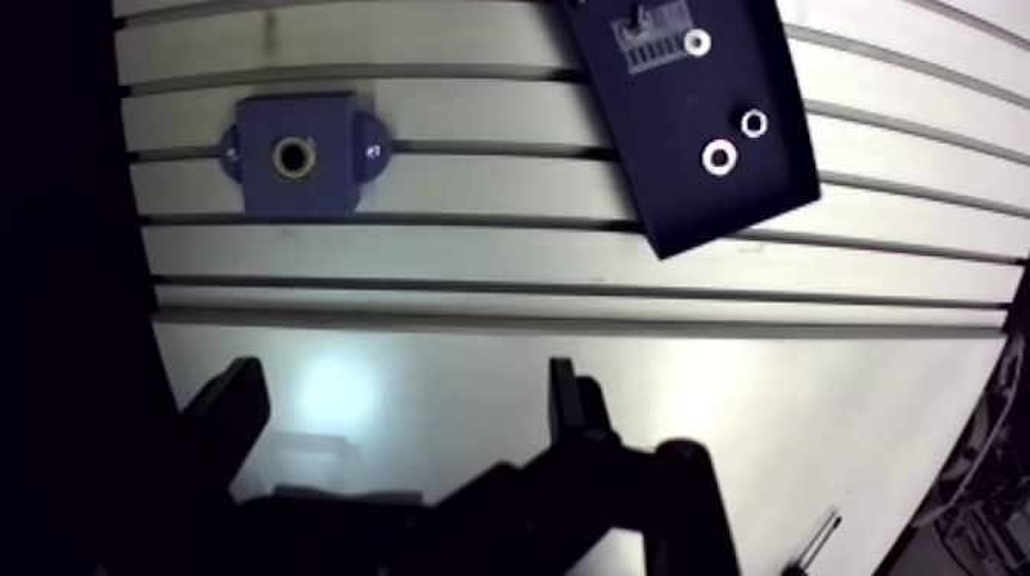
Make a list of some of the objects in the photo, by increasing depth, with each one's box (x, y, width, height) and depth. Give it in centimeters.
1. white ring: [684, 28, 27, 30], 32.5 cm
2. purple block: [221, 93, 170, 125], 34.1 cm
3. black tray: [563, 0, 255, 257], 34.6 cm

